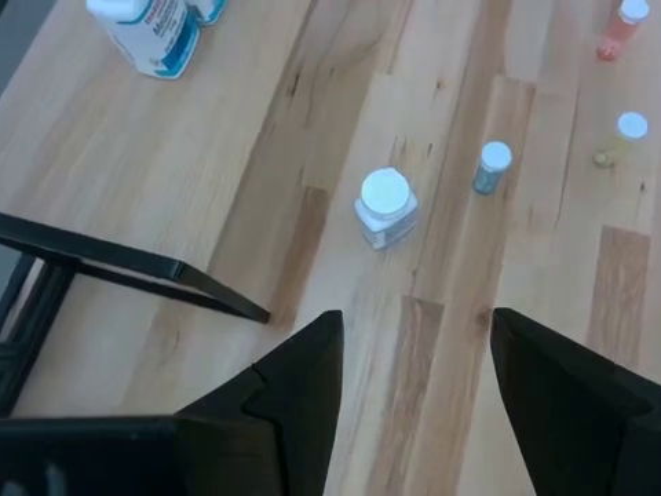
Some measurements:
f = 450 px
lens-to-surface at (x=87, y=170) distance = 32.0 centimeters.
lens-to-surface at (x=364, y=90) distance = 49.0 centimeters.
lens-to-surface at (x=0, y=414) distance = 42.9 centimeters.
